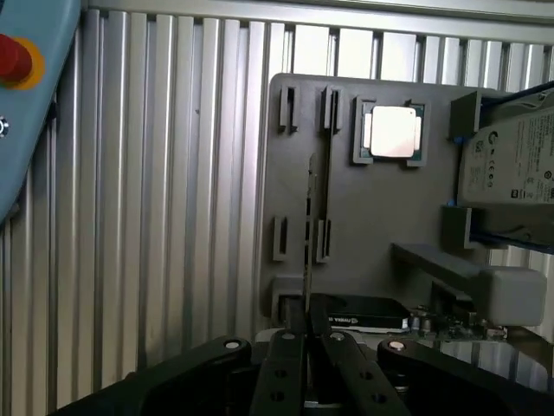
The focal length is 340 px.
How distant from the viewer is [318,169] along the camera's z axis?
0.987ft

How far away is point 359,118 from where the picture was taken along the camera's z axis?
0.290 meters

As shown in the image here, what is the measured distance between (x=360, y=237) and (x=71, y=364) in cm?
28.6

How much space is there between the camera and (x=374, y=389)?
77 millimetres

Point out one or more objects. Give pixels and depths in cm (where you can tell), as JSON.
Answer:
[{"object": "upright ram", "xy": [309, 235]}, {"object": "grey holder tray", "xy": [381, 225], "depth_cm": 30.7}, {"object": "ribbed metal table", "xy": [174, 173], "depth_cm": 30.2}]

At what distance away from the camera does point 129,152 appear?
29.9cm

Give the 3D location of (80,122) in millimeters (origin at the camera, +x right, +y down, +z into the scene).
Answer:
(-171, -78, 296)

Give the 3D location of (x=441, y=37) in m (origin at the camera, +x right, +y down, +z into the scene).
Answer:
(0.150, -0.159, 0.308)

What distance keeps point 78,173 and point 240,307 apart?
7.37 inches

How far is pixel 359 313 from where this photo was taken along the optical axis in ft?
0.789

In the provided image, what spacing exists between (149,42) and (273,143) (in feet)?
0.461

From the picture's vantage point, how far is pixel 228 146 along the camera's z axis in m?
0.303

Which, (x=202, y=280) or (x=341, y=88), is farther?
(x=202, y=280)

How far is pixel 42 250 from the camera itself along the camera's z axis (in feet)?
0.987

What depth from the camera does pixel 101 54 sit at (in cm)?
29.4

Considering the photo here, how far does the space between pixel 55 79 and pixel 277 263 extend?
23.0 cm

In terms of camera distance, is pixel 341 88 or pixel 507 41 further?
pixel 507 41
